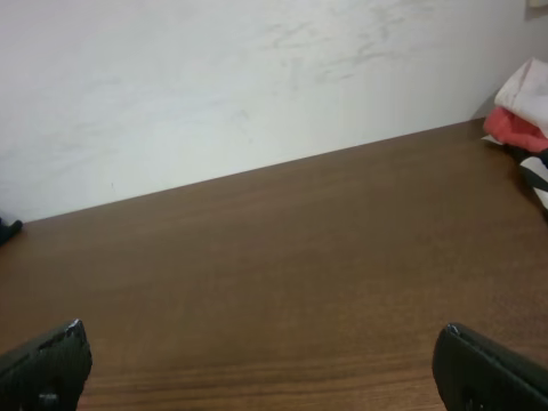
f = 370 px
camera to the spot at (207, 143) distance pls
622 mm

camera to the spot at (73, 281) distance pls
474 mm

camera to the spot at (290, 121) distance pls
602 mm

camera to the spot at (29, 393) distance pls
69 mm

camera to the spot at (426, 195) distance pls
441 mm

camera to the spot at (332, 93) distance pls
579 mm

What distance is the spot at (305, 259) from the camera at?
395 mm

